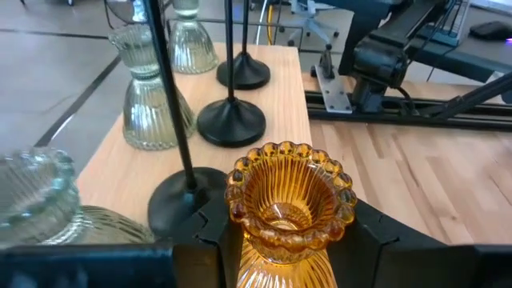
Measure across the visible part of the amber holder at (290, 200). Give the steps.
Actual size ≈ 3.6 cm
Edge pixels: (230, 214), (354, 214)
Size in the image = 354 − 230 = 124 px
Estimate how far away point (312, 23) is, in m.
2.77
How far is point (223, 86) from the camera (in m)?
0.32
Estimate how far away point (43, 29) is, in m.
2.62
